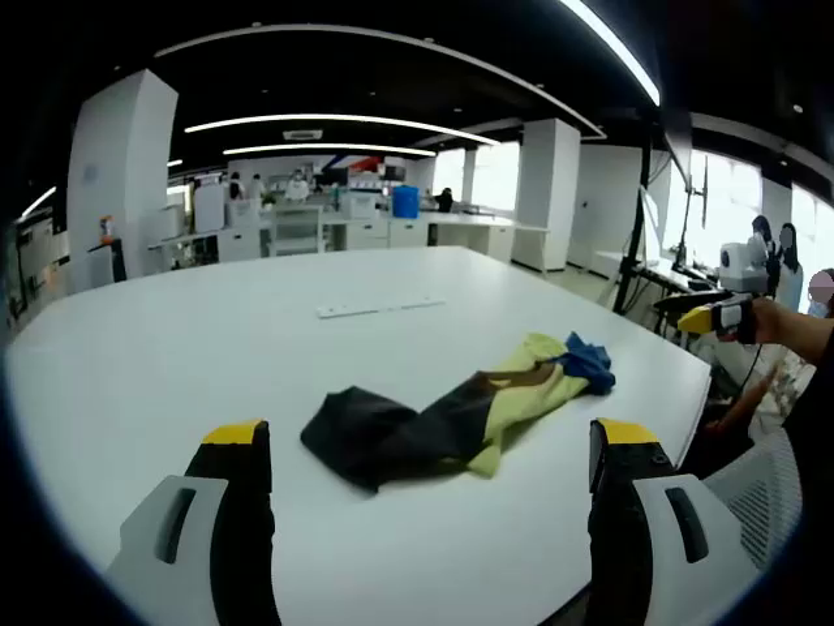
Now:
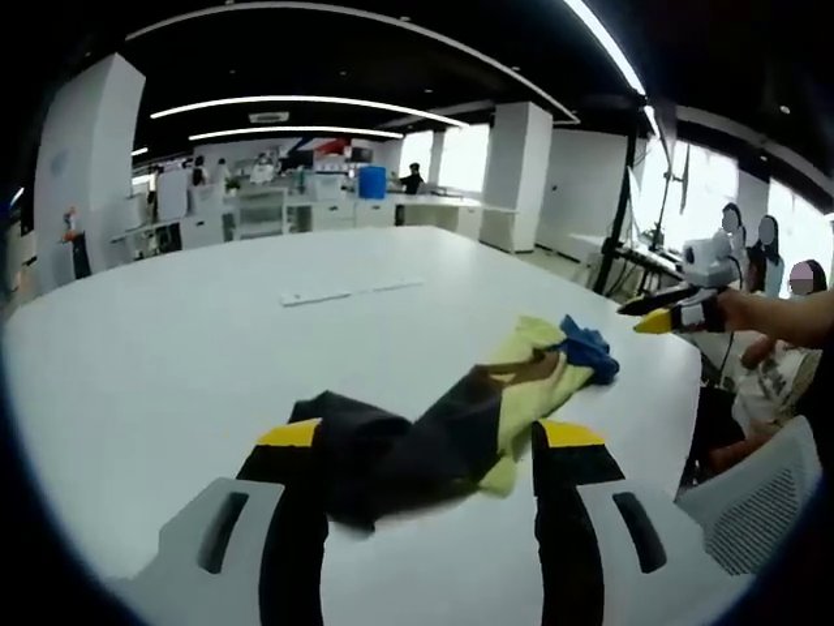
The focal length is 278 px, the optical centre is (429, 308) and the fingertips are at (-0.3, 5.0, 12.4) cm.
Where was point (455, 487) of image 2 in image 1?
[447, 466]
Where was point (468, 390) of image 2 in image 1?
[467, 391]
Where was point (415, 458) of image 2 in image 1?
[416, 440]
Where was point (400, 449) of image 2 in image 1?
[404, 432]
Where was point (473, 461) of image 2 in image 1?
[464, 446]
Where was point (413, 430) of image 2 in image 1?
[417, 418]
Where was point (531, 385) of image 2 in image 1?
[523, 390]
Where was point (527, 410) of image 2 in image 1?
[515, 410]
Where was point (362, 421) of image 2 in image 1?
[377, 408]
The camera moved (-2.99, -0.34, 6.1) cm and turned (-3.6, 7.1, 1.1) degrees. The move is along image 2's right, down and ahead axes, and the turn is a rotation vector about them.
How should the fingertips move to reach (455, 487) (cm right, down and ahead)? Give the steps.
Same point in image 1: (447, 466)
Lens distortion: too large to triangulate
Depth ≈ 19.0 cm
Right of the camera ≈ 2.1 cm
Down from the camera ≈ 14.4 cm
Offset = (right, down, depth) − fingertips = (2.1, 14.4, 19.0) − (-0.3, 5.0, 12.4) = (2.4, 9.4, 6.6) cm
Between the fingers? no
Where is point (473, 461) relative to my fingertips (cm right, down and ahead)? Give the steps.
Same point in image 1: (464, 446)
Lens distortion: large, but it has little effect on this depth
Corrected for the turn = (464, 446) rotated by (3.6, -7.1, -1.1) degrees = (431, 423)
Disparity in x = 431 − 473 = -42 px
Pixels from centre = 431 − 429 = 2 px
Depth = (focal length × move right − pixels from centre × move ahead) / disparity = (278 × (-2.99) − 2 × 6.1) / (-42) = (-831.22 − 12.2) / (-42) = -843.42 / (-42) = 20.1 cm
Right of the camera ≈ 3.6 cm
Down from the camera ≈ 12.5 cm
Offset = (right, down, depth) − fingertips = (3.6, 12.5, 20.1) − (-0.3, 5.0, 12.4) = (3.9, 7.5, 7.7) cm
Between the fingers? no
